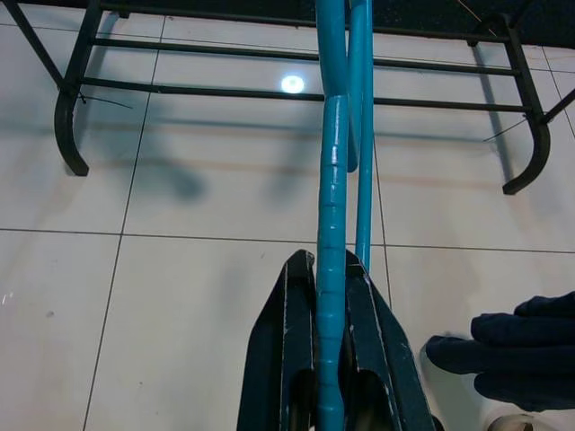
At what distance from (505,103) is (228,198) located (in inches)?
31.80

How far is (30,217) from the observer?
2.463ft

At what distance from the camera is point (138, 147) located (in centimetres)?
83.7

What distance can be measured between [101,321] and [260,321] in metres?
0.734

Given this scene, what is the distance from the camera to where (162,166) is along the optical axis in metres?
0.825

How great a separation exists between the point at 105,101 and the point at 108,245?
368 millimetres

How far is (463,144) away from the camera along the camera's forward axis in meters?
0.936

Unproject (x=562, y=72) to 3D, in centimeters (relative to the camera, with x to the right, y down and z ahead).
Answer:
(80.7, -42.1, 107.9)

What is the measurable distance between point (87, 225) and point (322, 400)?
81.3 cm

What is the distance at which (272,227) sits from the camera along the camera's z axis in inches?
31.34

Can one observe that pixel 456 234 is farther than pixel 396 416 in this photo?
Yes

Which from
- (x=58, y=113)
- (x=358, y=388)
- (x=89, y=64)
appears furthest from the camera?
(x=89, y=64)

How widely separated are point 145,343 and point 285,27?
0.885 m

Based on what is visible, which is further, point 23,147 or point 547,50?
point 547,50

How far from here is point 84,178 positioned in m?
0.795

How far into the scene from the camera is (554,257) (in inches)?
33.16

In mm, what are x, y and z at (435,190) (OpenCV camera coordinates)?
(347, -55, 874)

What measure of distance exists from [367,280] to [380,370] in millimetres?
22

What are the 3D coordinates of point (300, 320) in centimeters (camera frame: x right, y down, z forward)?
(0.2, 2.2, 7.4)

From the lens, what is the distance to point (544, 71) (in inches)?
42.26

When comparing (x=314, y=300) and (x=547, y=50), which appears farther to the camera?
(x=547, y=50)

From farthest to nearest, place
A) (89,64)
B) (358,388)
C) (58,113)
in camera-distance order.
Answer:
1. (89,64)
2. (58,113)
3. (358,388)

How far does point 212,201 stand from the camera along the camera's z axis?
2.641ft
